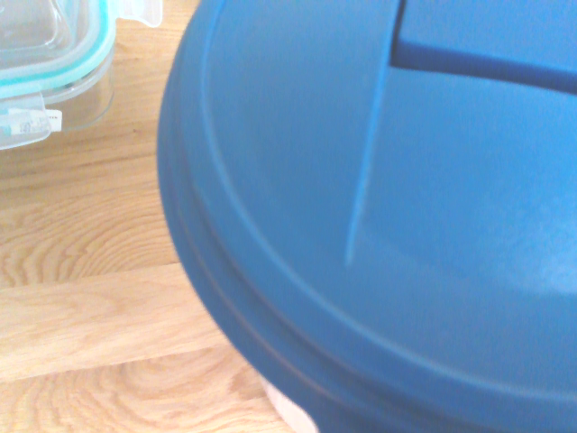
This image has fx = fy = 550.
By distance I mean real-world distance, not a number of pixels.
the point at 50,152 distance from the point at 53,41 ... 69mm
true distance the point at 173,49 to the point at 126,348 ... 202mm
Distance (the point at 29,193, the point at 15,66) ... 76mm
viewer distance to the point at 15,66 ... 287mm
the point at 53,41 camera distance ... 302mm
